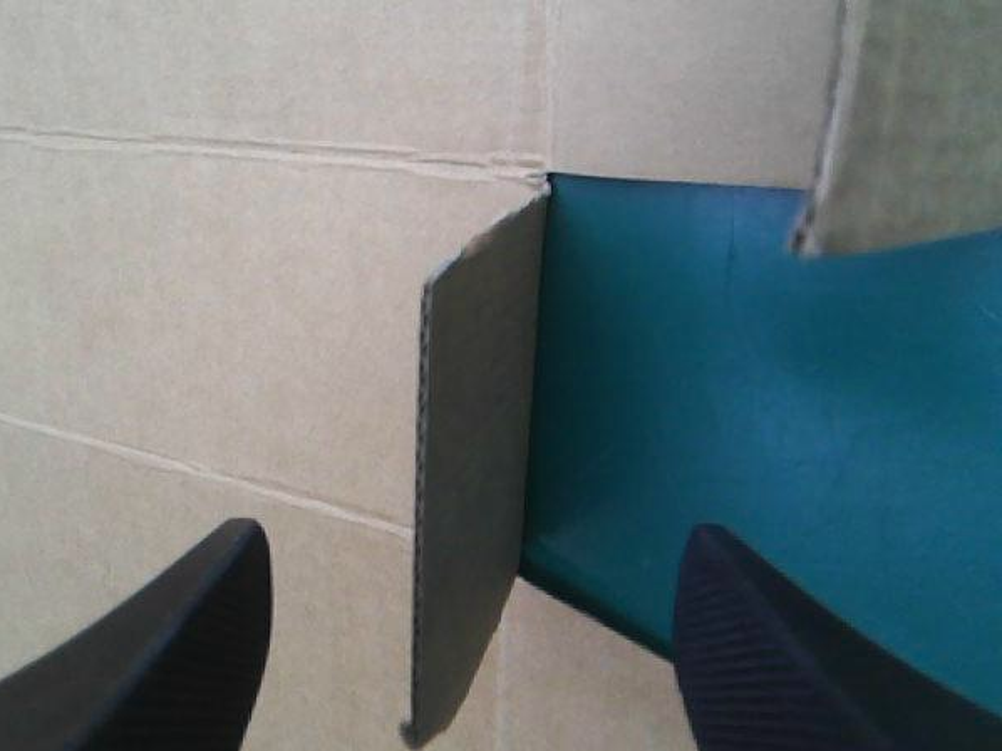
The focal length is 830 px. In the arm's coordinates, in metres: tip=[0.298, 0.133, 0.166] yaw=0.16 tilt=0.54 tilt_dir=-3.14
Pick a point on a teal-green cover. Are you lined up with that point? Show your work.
Teal-green cover: pixel (746, 386)
Spot straight below the gripper: (650, 421)
Gap right in the image ≈ 0.019 m
Gap up in the image ≈ 0.012 m
Image right, in the arm's axes = (cos(yaw), sin(yaw)) = (cos(0.16), sin(0.16)) = (0.987, 0.159)
Image up, in the arm's axes = (-sin(yaw), cos(yaw)) = (-0.159, 0.987)
Move = gap right × image right + gap up × image up = 0.019 × (0.987, 0.159) + 0.012 × (-0.159, 0.987) = (0.017, 0.015) m
Goal = tip + move = (0.298, 0.133) + (0.017, 0.015) = (0.315, 0.148) m
Distance to move = √(0.017² + 0.015²) = 0.023 m
Lined up (within 0.02 m)? 0.023 ≥ 0.02, so no
